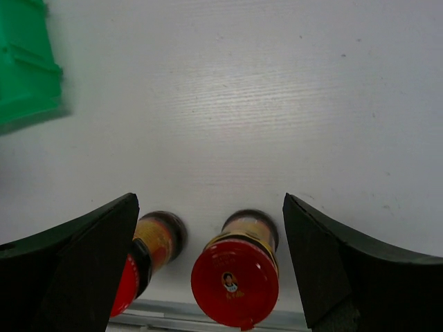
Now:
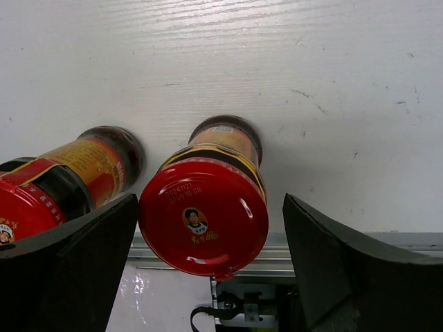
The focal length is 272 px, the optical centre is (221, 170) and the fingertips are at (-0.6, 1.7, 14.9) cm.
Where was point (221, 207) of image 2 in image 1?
[247, 273]
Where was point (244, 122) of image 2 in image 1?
[265, 215]
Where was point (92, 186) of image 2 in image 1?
[154, 255]
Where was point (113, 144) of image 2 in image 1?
[167, 225]
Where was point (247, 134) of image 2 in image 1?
[267, 225]
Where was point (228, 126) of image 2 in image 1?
[253, 218]
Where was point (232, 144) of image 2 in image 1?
[256, 232]
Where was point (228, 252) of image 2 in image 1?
[251, 307]
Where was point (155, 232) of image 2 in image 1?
[202, 290]
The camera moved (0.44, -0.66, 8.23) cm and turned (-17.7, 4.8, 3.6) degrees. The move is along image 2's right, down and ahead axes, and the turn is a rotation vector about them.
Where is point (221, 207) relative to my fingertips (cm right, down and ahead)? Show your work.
In image 1: (247, 273)
Lens distortion: small
With the camera's turn undone = (247, 273) rotated by (17.7, -4.8, -3.6) degrees = (226, 183)
Parallax in y = 183 - 207 = -24 px
Pixels from centre = 183 - 170 = 13 px
Depth = (focal length * move down - pixels from centre * move ahead) / parallax = (272 * (-0.66) - 13 * 8.23) / (-24) = (-179.52 - 106.99) / (-24) = -286.51 / (-24) = 11.9 cm
Right of the camera = (x - centre x) * depth / focal length = (221 - 221) * 11.9 / 272 = 0.0 cm
Down from the camera = (y - centre y) * depth / focal length = (207 - 170) * 11.9 / 272 = 1.6 cm
Offset = (right, down, depth) - fingertips = (0.0, 1.6, 11.9) - (-0.6, 1.7, 14.9) = (0.6, -0.1, -3.0) cm
Between the fingers? no
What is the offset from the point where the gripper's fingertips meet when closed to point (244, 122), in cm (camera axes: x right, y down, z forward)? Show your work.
In image 1: (265, 215)
Lens distortion: small
With the camera's turn undone = (265, 215) rotated by (17.7, -4.8, -3.6) degrees = (242, 128)
Parallax in y = 128 - 122 = 6 px, too small to triangulate
Depth by eye ~ 24.0 cm
Right of the camera = (x - centre x) * depth / focal length = (244 - 221) * 24.0 / 272 = 2.0 cm
Down from the camera = (y - centre y) * depth / focal length = (122 - 170) * 24.0 / 272 = -4.2 cm
Offset = (right, down, depth) - fingertips = (2.0, -4.2, 24.0) - (-0.6, 1.7, 14.9) = (2.6, -5.9, 9.1) cm
Between the fingers? no
